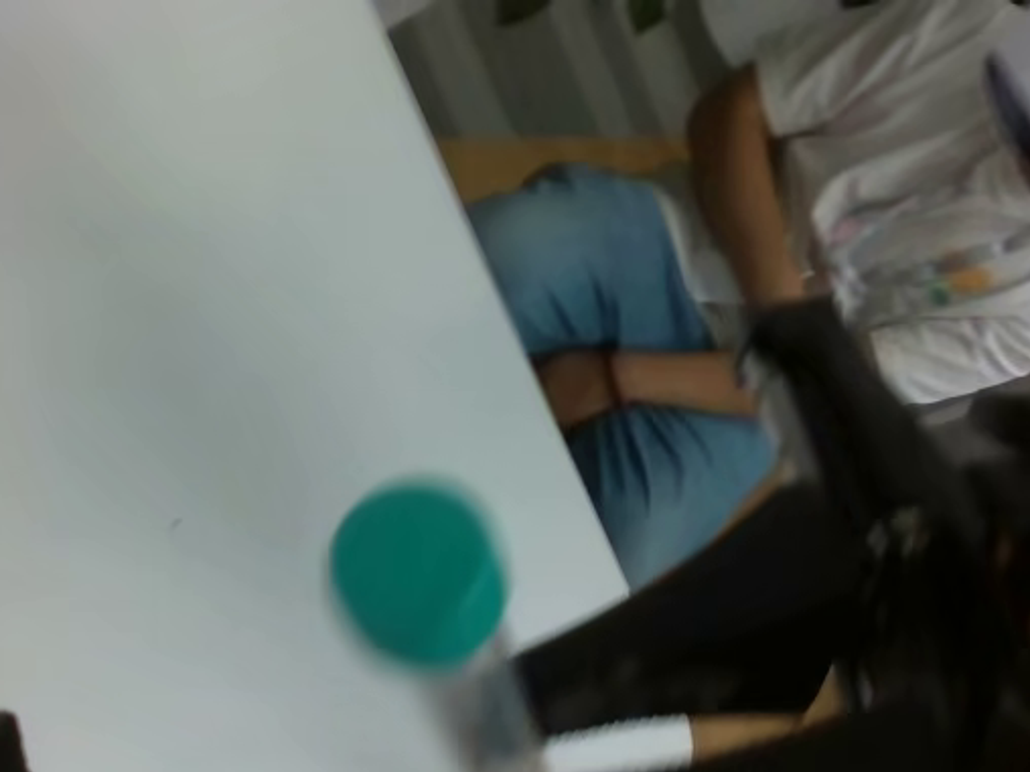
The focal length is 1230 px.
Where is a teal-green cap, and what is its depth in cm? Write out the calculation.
Position in the image: (420, 582)
Opposite edges: (377, 491), (462, 661)
Span in the image = √((462 − 377)² + (661 − 491)²) = 190 px
Physical span ≈ 2.1 cm
Depth = focal length × physical span ÷ span in the image = 1230 × 2.1 ÷ 190 = 13.6 cm
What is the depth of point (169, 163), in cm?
45.7
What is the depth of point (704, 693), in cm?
21.1
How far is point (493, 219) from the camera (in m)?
1.088
